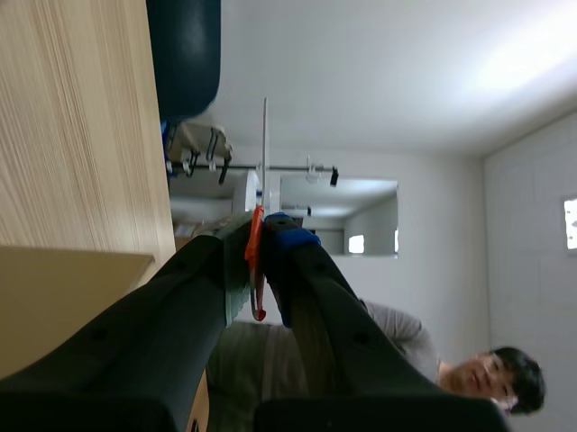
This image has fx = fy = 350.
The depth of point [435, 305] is 2.4m.
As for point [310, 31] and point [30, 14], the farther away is point [310, 31].
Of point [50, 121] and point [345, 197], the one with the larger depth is point [345, 197].
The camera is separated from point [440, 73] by 1.5m.
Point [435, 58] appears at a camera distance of 1.4m.
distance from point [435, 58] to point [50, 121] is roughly 1.5m
